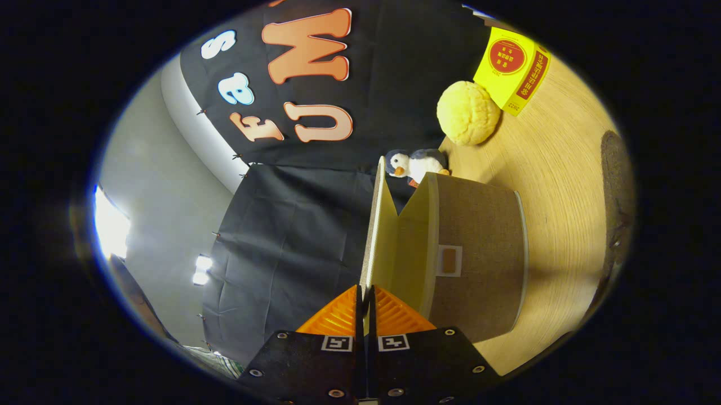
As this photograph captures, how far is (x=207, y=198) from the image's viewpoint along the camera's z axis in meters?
1.639

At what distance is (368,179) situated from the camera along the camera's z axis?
109.1 centimetres

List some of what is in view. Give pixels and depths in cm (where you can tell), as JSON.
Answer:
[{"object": "box", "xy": [479, 253], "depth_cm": 17.2}, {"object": "lid", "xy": [378, 235]}]

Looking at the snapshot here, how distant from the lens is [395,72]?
0.420 m

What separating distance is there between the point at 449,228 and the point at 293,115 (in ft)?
2.721

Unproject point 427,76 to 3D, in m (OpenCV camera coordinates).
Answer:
(0.190, -0.481, 0.405)

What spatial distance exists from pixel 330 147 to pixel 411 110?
492mm

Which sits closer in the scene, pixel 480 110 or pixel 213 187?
pixel 480 110

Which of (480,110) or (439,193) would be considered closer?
(439,193)

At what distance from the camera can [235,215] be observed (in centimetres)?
102.0

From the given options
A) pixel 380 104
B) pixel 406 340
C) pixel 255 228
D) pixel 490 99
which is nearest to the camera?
pixel 406 340

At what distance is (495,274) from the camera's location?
0.161 metres

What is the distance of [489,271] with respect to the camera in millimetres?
163

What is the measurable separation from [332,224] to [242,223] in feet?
1.981

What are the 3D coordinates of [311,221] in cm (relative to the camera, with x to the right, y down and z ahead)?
(-31.5, 7.5, 102.1)

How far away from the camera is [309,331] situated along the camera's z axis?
7.5cm

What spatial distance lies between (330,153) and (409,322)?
102.5cm

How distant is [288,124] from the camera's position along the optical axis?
758 millimetres
